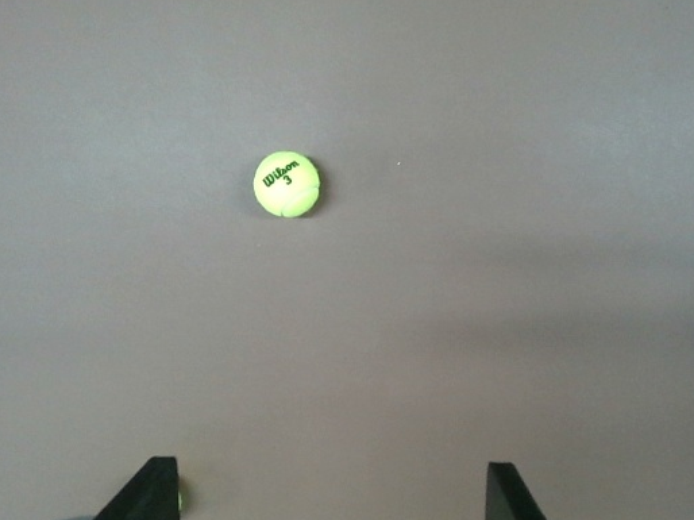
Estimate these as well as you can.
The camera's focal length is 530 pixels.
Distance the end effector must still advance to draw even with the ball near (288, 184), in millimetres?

around 381 millimetres

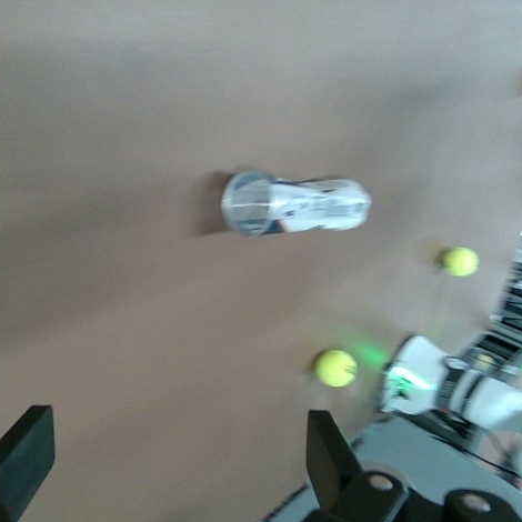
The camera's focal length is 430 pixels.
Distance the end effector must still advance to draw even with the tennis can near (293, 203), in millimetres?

around 328 millimetres

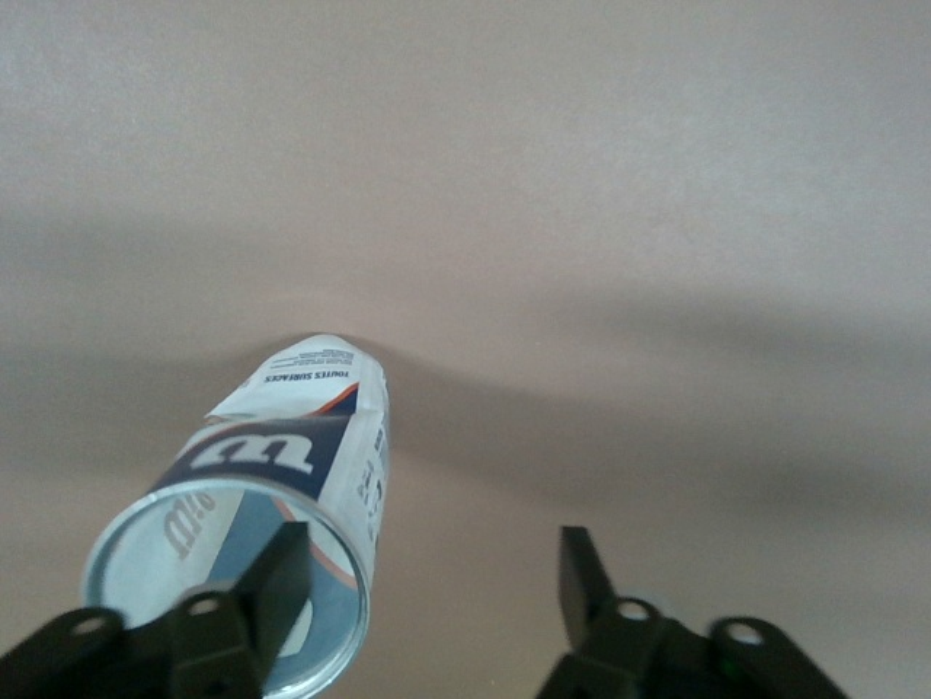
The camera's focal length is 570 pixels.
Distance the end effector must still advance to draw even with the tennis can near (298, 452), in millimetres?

around 10 millimetres

